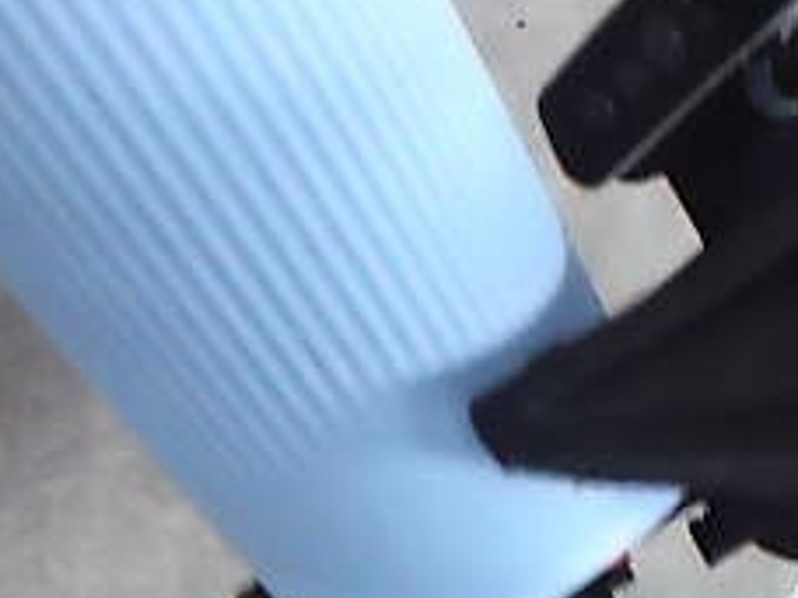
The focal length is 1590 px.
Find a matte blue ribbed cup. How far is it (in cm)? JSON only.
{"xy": [194, 92], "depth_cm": 18.2}
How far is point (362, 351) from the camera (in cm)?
19.9
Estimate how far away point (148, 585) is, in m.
0.428
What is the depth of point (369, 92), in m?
0.191
